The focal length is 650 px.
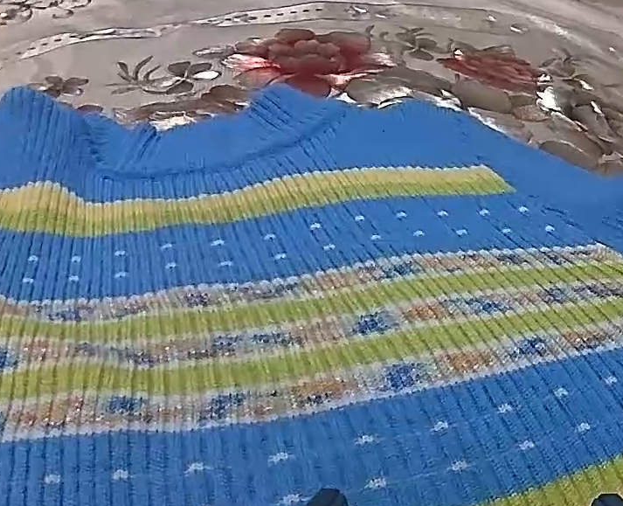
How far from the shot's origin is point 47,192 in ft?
0.847

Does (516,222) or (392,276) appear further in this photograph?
(516,222)

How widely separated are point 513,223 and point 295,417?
132 millimetres

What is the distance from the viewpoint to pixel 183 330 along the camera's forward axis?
20.6cm

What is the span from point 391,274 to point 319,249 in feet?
0.098

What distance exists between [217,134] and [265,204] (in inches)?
2.53

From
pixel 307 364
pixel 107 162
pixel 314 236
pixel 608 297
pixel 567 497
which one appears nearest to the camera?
pixel 567 497

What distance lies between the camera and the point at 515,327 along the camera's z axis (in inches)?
8.24

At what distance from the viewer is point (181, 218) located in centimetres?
25.8

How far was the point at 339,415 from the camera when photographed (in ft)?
0.587

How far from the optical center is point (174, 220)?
0.846ft

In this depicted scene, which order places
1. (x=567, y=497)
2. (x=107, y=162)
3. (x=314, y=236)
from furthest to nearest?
(x=107, y=162), (x=314, y=236), (x=567, y=497)

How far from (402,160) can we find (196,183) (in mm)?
93

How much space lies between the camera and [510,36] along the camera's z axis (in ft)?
1.610

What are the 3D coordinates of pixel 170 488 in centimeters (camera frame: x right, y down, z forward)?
(-3.9, 5.9, 16.1)

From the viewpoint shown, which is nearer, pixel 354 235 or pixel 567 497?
pixel 567 497

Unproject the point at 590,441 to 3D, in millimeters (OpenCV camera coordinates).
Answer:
(81, 55, 172)

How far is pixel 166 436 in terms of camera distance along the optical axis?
17.3 cm

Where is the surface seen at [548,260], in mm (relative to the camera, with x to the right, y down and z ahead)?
(90, 2, 239)

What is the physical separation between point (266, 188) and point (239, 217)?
22 millimetres

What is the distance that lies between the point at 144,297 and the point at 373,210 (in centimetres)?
9.8

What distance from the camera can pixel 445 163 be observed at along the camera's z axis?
0.967 feet

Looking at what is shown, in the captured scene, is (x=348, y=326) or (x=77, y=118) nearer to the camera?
(x=348, y=326)
